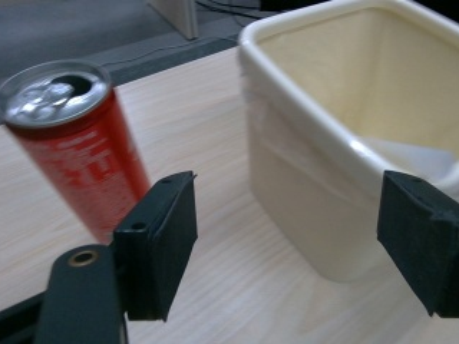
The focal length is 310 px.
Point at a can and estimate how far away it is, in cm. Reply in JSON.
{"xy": [75, 146], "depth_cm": 16.0}
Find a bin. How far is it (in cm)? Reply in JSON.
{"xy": [334, 215], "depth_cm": 19.3}
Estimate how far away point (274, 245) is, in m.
0.27
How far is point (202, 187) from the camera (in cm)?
30.5
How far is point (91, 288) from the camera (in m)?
0.06
